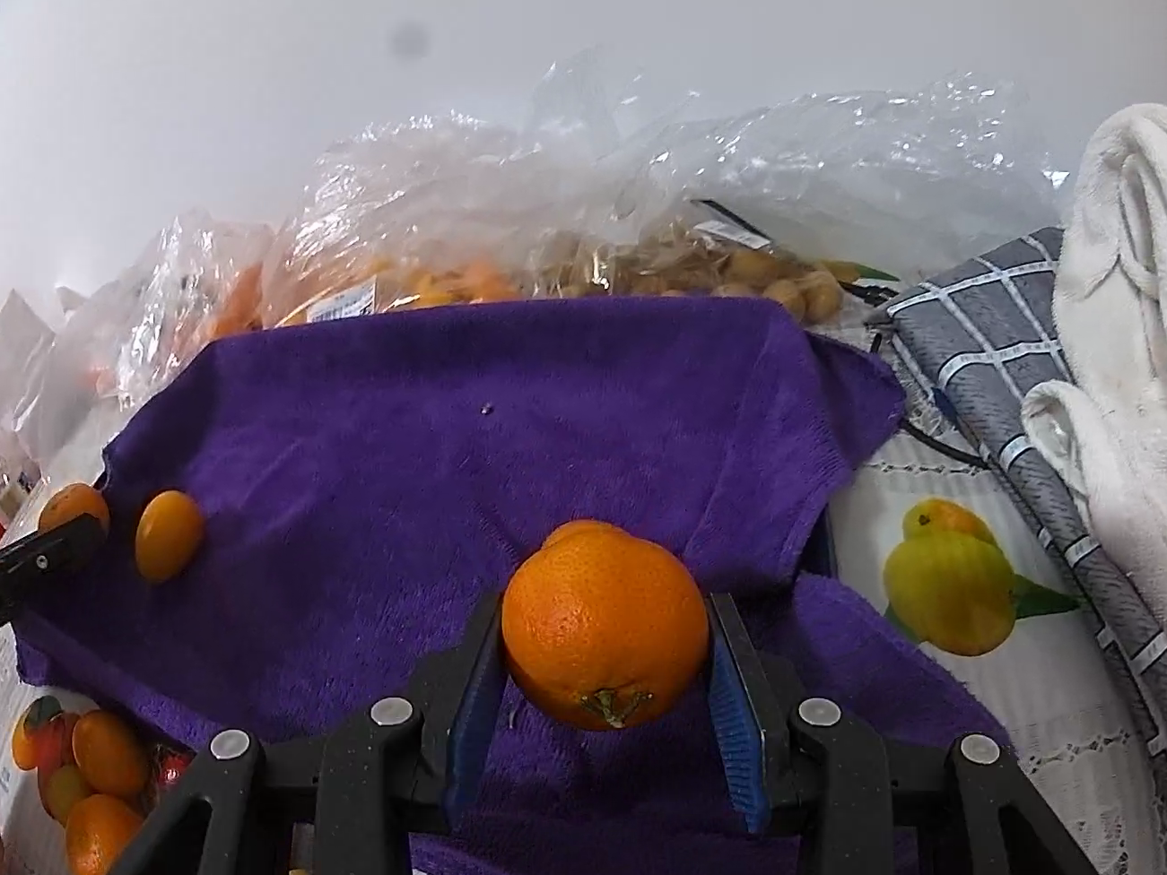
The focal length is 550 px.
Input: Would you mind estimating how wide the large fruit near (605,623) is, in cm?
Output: Approximately 3.9 centimetres
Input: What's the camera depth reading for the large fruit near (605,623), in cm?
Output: Approximately 9.3 centimetres
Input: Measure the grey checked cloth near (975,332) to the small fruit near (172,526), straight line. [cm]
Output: Approximately 34.1 centimetres
